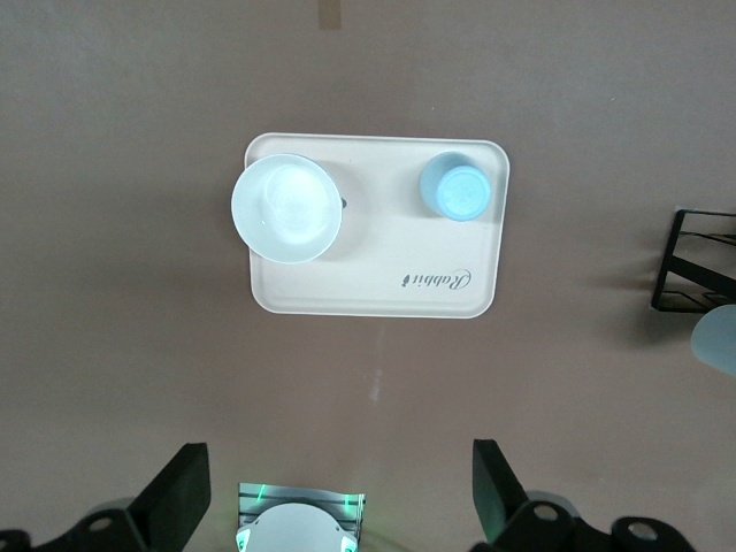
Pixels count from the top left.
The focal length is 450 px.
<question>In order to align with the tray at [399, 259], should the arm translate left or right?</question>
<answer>I'd say right.</answer>
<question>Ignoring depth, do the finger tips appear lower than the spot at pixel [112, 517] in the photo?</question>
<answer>No.</answer>
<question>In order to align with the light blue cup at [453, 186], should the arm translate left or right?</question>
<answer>I'd say right.</answer>
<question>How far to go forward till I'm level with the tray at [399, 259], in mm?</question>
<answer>Estimated 399 mm.</answer>
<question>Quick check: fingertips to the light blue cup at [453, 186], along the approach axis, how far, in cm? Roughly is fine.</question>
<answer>Around 29 cm forward.</answer>
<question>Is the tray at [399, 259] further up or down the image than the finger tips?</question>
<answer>The tray at [399, 259] is further up in the image.</answer>
